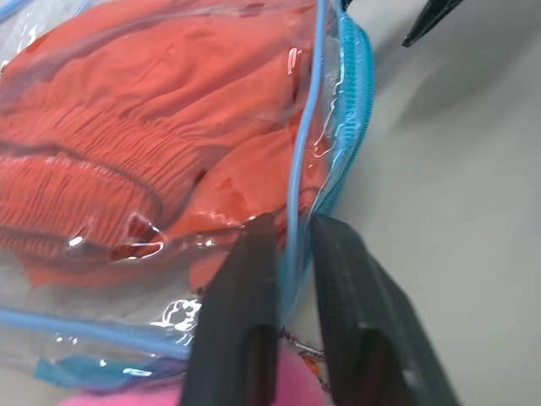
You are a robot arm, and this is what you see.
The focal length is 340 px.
Can you tell how far the spot at pixel (x=166, y=132) is from the camera? Tell me briefly. The spot at pixel (x=166, y=132) is at a depth of 120 millimetres.
Can you tell how far the spot at pixel (x=535, y=51) is from the camera? Tell me briefly. The spot at pixel (x=535, y=51) is at a depth of 186 millimetres.
Can you tell how far the spot at pixel (x=528, y=75) is from the camera? Tell me briefly. The spot at pixel (x=528, y=75) is at a depth of 178 millimetres.
Can you tell how far the spot at pixel (x=101, y=71) is from the camera? Tell me briefly. The spot at pixel (x=101, y=71) is at a depth of 141 millimetres.
Can you tell how far the spot at pixel (x=337, y=139) is from the camera? Tell me briefly. The spot at pixel (x=337, y=139) is at a depth of 115 millimetres.
Can you tell how far the spot at pixel (x=456, y=118) is from the camera? Tell me briefly. The spot at pixel (x=456, y=118) is at a depth of 170 millimetres.
